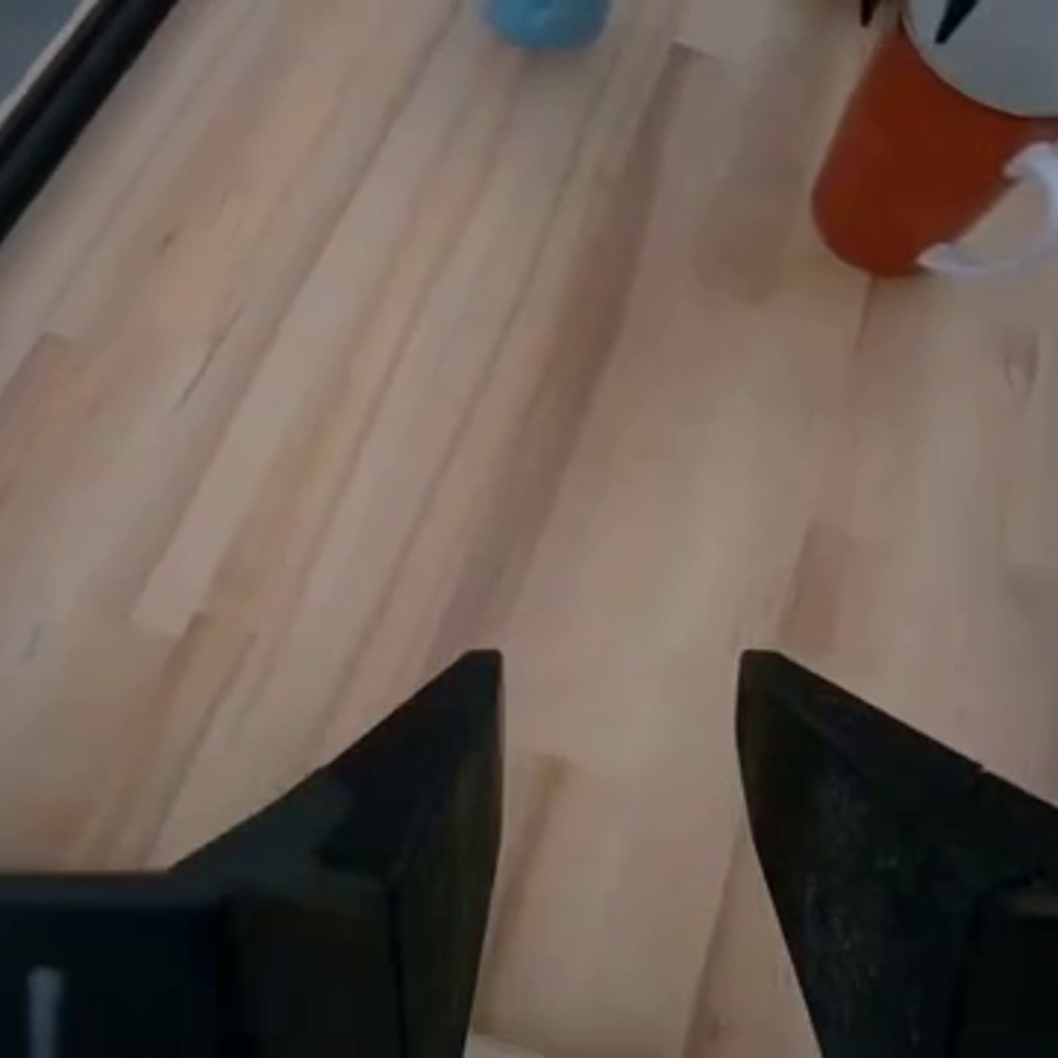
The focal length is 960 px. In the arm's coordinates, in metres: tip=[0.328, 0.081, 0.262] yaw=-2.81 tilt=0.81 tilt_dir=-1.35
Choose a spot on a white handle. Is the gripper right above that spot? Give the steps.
White handle: at (1035, 163)
Spot straight below the gripper: (494, 912)
Gap right in the image ≈ 0.214 m
Gap up in the image ≈ 0.287 m
Image right, in the arm's axes = (cos(yaw), sin(yaw)) = (cos(-2.81), sin(-2.81)) = (-0.946, -0.326)
Image up, in the arm's axes = (-sin(yaw), cos(yaw)) = (0.326, -0.946)
Move = gap right × image right + gap up × image up = 0.214 × (-0.946, -0.326) + 0.287 × (0.326, -0.946) = (-0.109, -0.341) m
Target = tip + move = (0.328, 0.081) + (-0.109, -0.341) = (0.219, -0.260) m
Length of the move = √((-0.109)² + (-0.341)²) = 0.358 m
Lined up (within 0.02 m)? 0.358 ≥ 0.02, so no
